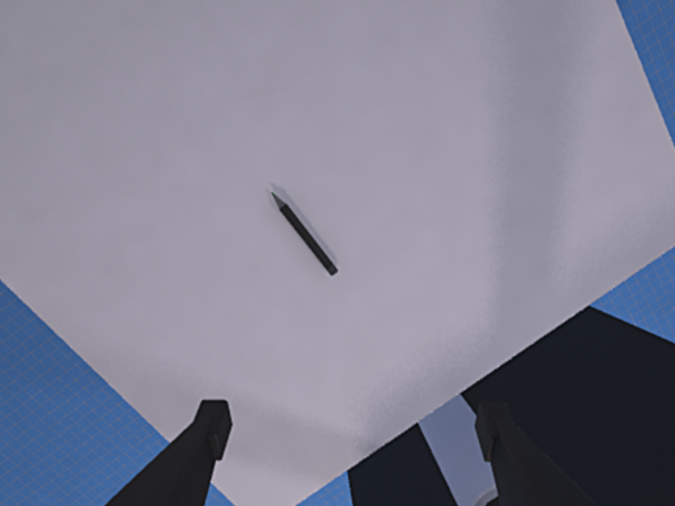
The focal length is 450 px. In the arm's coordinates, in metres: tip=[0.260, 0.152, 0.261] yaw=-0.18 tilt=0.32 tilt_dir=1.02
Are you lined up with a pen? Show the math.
Pen: at (305, 236)
Where the gripper would land: (318, 260)
Gap right in the picture ≈ -0.013 m
Gap up in the picture ≈ 0.025 m
Picture right, in the arm's axes = (cos(yaw), sin(yaw)) = (cos(-0.18), sin(-0.18)) = (0.984, -0.179)
Picture up, in the arm's axes = (-sin(yaw), cos(yaw)) = (0.179, 0.984)
Move = gap right × picture right + gap up × picture up = -0.013 × (0.984, -0.179) + 0.025 × (0.179, 0.984) = (-0.008, 0.027) m
Goal = tip + move = (0.260, 0.152) + (-0.008, 0.027) = (0.252, 0.179) m
Length of the move = √((-0.008)² + 0.027²) = 0.028 m
Lined up (within 0.02 m)? 0.028 ≥ 0.02, so no
